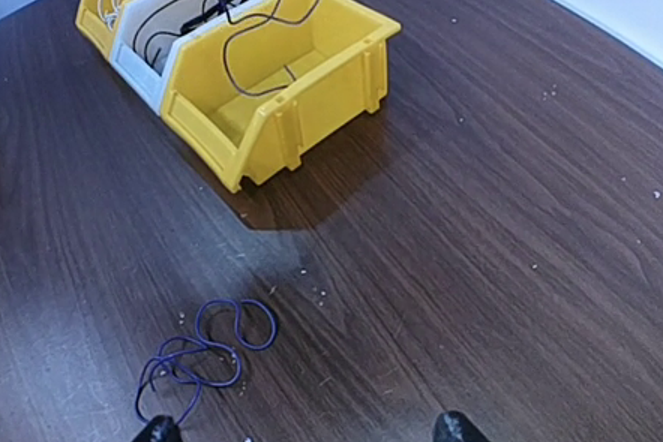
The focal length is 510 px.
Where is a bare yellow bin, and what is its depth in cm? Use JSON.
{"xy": [338, 69], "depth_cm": 36.9}
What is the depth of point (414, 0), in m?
0.550
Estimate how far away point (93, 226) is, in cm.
39.7
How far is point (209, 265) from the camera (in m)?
0.361
